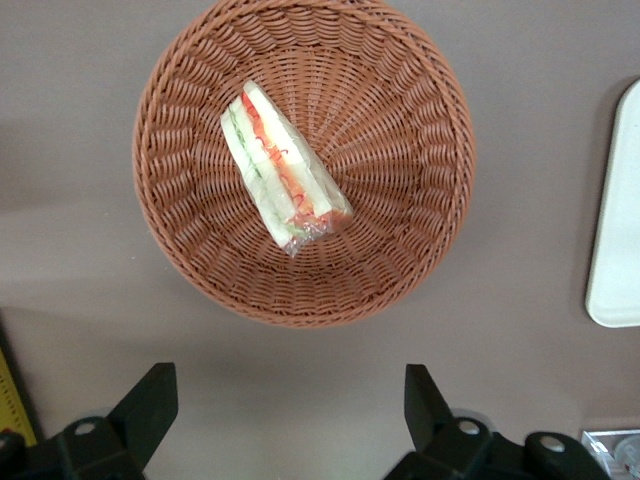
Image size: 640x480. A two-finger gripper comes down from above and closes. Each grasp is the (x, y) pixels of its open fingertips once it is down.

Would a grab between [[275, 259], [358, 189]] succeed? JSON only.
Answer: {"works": true}

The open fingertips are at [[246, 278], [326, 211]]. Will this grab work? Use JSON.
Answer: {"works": false, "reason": "finger_hits_object"}

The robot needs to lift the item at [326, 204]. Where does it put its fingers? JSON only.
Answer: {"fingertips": [[246, 220], [331, 158]]}

